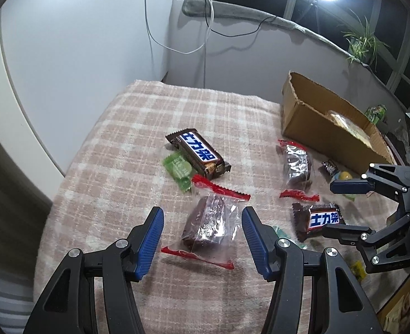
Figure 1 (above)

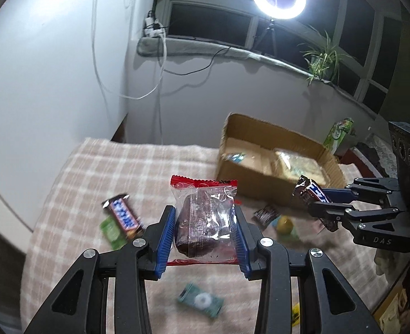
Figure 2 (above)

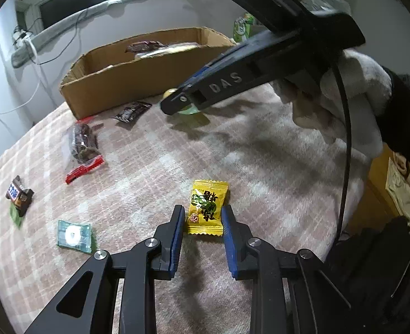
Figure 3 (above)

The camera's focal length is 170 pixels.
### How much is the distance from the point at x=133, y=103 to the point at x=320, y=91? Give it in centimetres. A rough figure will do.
21 centimeters

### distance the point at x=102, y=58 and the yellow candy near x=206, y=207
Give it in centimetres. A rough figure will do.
36 centimeters

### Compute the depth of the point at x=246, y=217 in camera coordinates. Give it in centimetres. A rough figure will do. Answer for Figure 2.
25 centimeters

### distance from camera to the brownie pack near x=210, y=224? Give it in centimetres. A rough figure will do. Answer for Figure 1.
12 centimeters

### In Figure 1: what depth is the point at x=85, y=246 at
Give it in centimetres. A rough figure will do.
12 centimeters

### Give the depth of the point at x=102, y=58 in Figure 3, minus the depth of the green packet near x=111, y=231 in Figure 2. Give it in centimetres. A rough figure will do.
7 centimeters

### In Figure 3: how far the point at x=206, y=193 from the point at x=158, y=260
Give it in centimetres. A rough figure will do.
7 centimeters

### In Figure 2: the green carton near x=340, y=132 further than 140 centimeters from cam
No

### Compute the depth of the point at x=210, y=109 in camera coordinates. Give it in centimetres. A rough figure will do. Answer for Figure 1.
26 centimeters

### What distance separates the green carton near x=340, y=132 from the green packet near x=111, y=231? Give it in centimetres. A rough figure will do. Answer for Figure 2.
110 centimeters

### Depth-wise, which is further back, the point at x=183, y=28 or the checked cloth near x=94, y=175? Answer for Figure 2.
The point at x=183, y=28

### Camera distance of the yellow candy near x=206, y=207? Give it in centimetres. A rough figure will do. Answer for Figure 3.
12 centimeters

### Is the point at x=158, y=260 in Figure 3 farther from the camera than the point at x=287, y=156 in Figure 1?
No

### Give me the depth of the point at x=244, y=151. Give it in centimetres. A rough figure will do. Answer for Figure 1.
22 centimeters

